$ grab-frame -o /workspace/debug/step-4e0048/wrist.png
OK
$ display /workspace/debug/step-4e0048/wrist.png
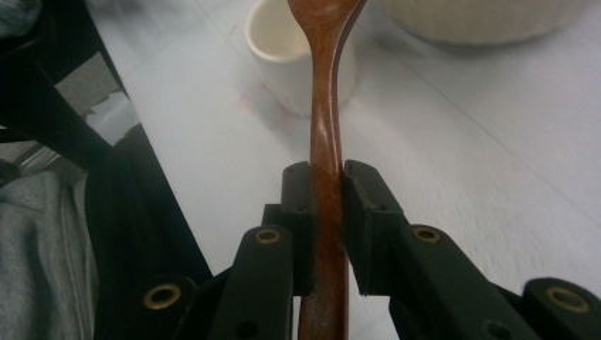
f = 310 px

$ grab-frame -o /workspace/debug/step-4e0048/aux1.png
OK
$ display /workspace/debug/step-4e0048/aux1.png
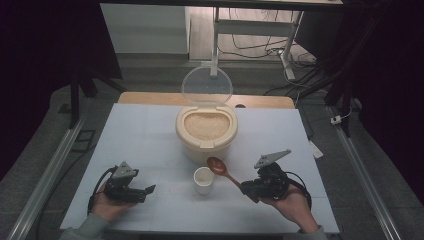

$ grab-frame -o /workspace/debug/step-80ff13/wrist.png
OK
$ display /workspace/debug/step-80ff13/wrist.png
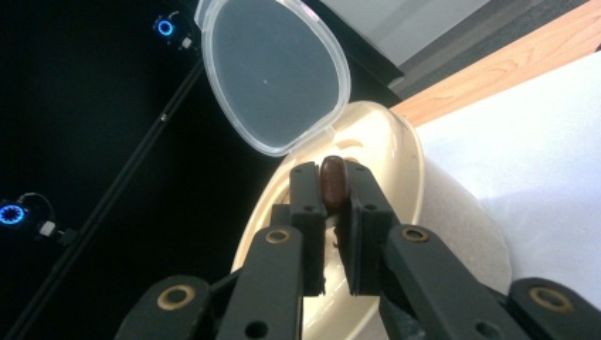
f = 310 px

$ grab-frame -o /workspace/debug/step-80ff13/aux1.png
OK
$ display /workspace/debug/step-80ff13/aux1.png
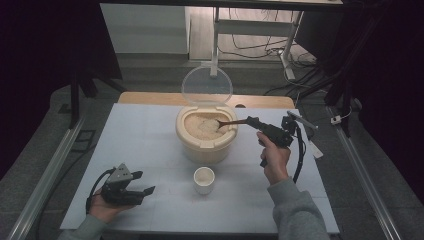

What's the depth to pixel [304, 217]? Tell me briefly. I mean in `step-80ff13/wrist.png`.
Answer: Pixel [304, 217] sits about 3.1 inches away.
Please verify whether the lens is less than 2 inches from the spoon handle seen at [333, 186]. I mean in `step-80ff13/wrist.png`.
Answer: no
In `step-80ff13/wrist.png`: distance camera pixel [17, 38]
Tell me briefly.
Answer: Looks like 40.4 inches.
